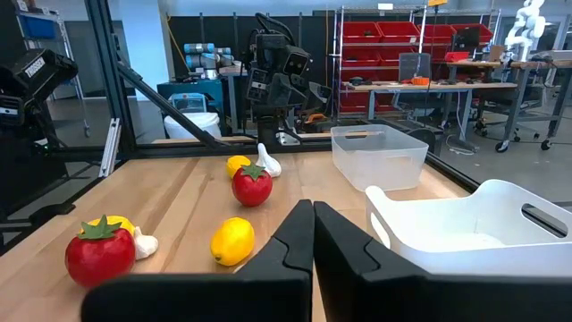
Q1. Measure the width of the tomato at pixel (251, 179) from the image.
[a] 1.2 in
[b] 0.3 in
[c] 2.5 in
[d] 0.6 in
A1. [c] 2.5 in

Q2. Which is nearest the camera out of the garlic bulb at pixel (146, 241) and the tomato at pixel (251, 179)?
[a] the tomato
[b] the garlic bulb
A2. [b] the garlic bulb

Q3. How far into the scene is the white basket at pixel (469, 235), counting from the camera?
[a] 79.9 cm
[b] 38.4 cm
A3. [b] 38.4 cm

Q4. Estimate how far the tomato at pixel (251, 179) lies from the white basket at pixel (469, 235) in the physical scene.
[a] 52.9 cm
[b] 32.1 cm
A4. [b] 32.1 cm

